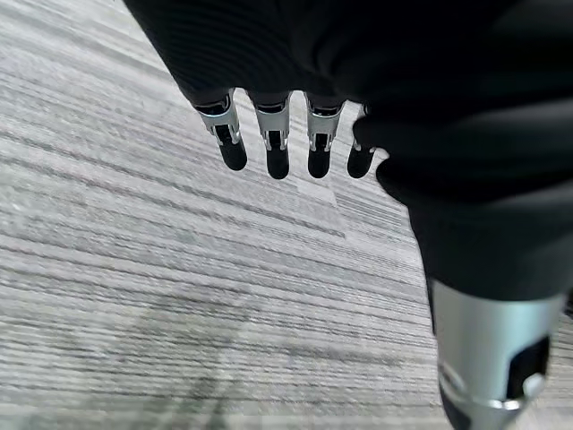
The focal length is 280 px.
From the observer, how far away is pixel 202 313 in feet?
0.73

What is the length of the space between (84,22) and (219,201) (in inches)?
15.92

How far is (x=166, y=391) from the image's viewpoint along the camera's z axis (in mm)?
179

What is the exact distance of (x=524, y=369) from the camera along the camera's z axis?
0.213ft

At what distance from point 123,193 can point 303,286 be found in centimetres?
19.5

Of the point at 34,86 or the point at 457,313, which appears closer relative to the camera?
the point at 457,313

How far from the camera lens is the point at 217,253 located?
0.27 meters

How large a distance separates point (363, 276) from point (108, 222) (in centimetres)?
26.8

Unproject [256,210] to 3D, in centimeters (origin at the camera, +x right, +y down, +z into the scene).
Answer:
(-4.4, -2.6, 33.2)

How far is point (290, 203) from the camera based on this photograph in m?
0.37

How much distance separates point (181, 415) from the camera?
0.17 m

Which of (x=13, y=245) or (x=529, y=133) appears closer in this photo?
(x=529, y=133)

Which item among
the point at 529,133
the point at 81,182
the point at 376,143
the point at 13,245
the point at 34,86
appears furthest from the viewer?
the point at 34,86

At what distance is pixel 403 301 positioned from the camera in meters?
0.34

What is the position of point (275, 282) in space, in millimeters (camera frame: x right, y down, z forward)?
(-17, 50, 274)

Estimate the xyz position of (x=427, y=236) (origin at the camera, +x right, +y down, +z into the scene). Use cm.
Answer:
(3.1, 0.1, 6.5)

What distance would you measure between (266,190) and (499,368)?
0.32 meters

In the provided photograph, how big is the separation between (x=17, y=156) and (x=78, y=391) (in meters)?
0.21

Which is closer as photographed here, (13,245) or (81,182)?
(13,245)

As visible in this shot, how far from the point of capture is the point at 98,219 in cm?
23.5

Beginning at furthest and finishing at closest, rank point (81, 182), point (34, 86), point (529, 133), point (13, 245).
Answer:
point (34, 86)
point (81, 182)
point (13, 245)
point (529, 133)

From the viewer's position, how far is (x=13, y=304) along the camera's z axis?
0.17 m

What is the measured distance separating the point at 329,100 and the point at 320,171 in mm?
63
